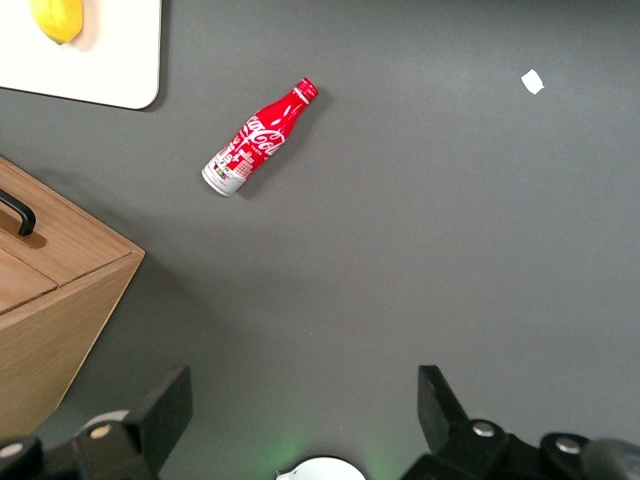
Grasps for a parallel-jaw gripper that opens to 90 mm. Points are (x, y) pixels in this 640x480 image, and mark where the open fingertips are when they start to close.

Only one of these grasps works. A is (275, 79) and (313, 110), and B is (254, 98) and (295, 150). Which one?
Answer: B

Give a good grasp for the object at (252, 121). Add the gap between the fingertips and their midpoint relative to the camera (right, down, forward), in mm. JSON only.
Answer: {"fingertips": [[244, 116], [282, 156]], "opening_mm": 72, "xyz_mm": [-82, -139, 515]}

